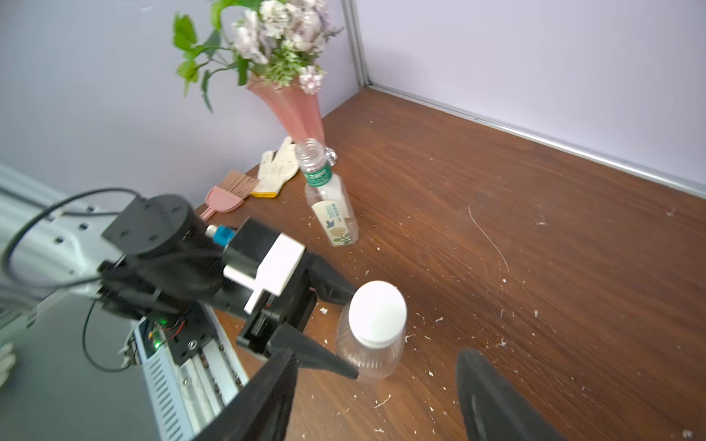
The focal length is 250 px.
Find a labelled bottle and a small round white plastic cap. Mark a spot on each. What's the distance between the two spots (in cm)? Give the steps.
Labelled bottle: pixel (324, 189), depth ≈ 38.3 cm
Small round white plastic cap: pixel (378, 307), depth ≈ 15.9 cm
Gap across the image ≈ 12.2 cm
Depth gap = 38.3 - 15.9 = 22.4 cm
Straight-line distance = sqrt(gap across the image^2 + depth gap^2) = sqrt(12.2^2 + 22.4^2) = 25.5 cm
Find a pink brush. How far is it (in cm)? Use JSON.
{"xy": [226, 195], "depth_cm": 62.2}
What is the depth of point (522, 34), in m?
0.466
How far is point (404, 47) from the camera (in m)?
0.660
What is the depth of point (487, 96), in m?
0.583
